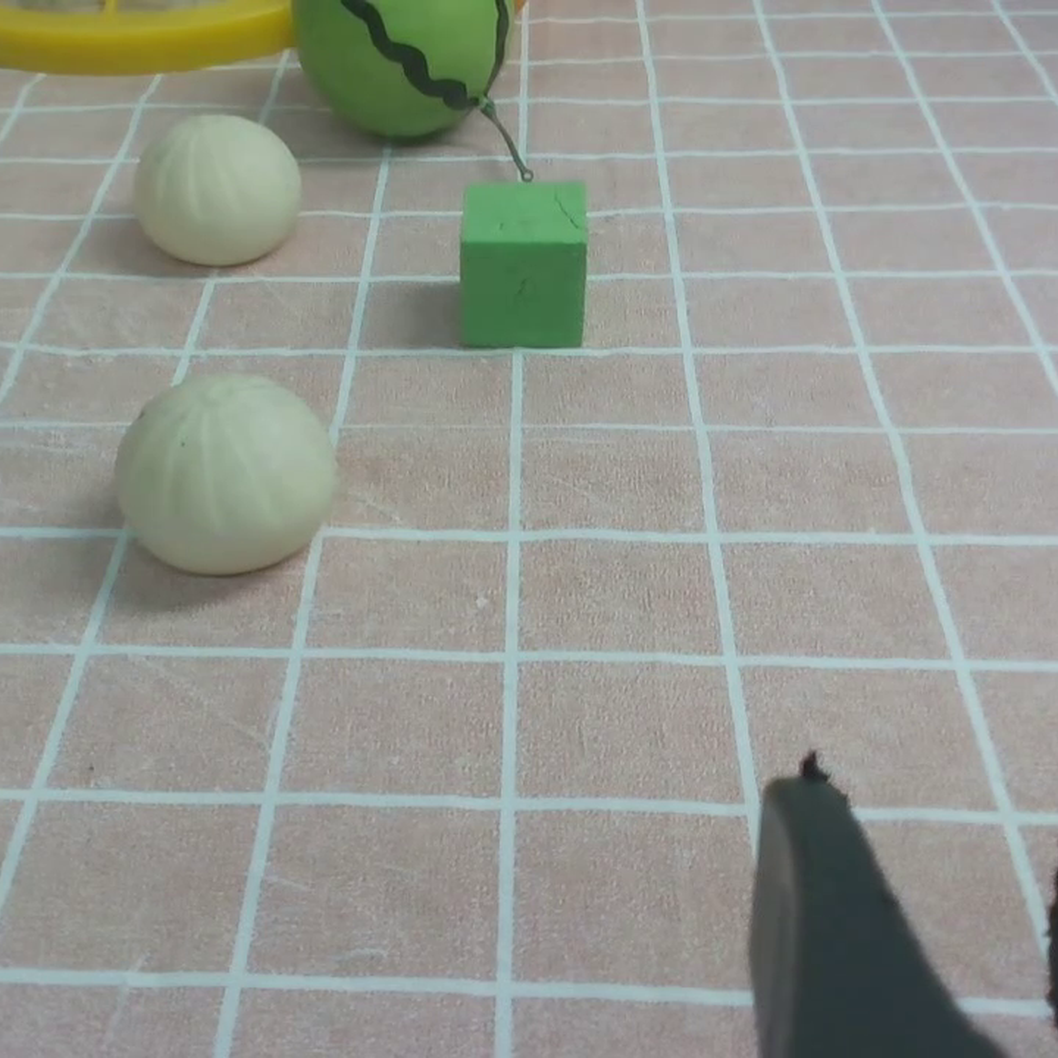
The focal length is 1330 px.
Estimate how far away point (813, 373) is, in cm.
38.2
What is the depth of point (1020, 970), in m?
0.244
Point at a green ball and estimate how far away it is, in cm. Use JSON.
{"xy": [403, 56], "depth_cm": 45.0}
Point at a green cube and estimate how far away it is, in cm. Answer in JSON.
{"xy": [526, 218], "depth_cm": 38.5}
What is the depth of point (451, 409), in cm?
37.7
